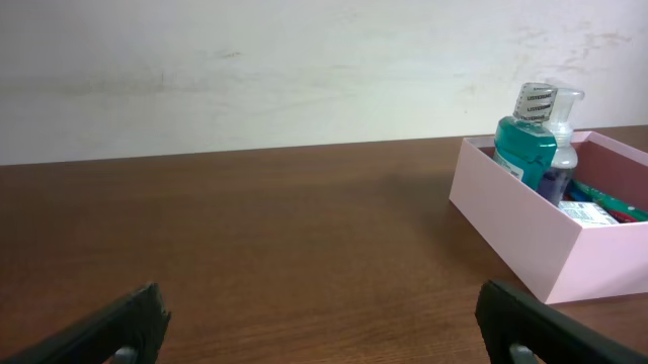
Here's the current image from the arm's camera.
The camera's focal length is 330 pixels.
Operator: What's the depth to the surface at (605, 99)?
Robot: 70.8 cm.
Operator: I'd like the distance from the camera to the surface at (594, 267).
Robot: 28.5 cm.
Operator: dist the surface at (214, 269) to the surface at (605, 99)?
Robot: 85.8 cm.
